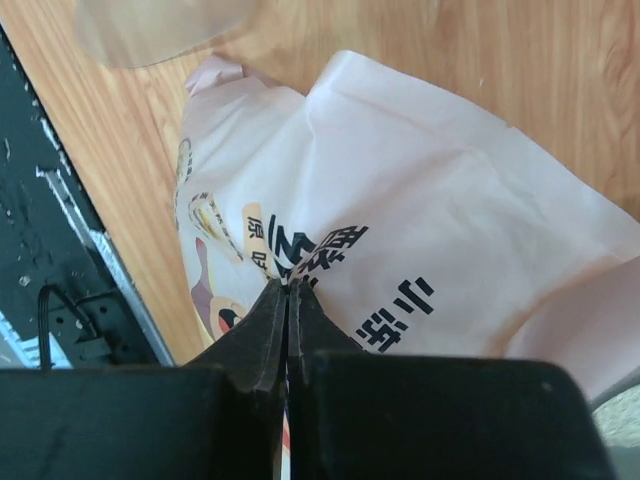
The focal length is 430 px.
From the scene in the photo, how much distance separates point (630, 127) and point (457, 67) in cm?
12.3

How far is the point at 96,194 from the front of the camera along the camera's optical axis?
0.980 feet

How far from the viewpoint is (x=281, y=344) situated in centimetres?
8.9

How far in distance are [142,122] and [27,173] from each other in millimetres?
95

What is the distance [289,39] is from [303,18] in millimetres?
14

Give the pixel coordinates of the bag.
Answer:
[467, 230]

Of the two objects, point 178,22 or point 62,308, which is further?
point 62,308

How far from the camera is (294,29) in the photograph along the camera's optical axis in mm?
258

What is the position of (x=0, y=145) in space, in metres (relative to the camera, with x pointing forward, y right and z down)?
(0.278, -0.221, -0.065)

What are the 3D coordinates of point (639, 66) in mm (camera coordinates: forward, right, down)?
(277, 195, -107)

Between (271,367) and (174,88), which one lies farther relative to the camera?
(174,88)

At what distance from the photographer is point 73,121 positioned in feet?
0.905

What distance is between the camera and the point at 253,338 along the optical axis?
90 mm

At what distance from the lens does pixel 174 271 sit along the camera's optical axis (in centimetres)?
33.0

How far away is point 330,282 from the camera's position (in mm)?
138

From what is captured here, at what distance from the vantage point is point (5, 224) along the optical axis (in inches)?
11.87

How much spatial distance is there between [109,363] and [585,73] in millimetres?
413

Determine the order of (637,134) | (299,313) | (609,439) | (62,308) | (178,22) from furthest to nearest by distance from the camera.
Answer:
(609,439) → (62,308) → (637,134) → (178,22) → (299,313)
